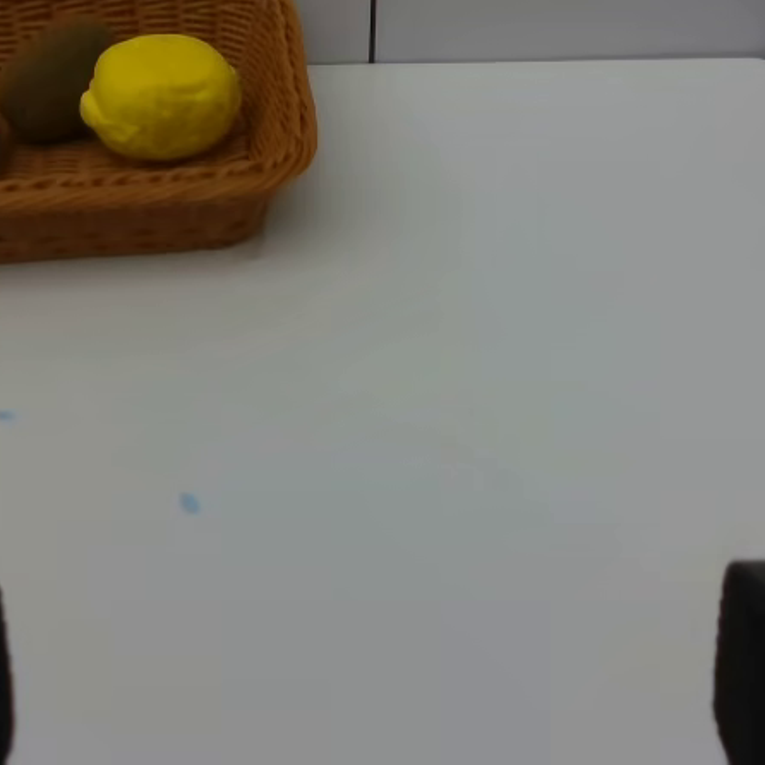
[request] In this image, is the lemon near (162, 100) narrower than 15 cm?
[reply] yes
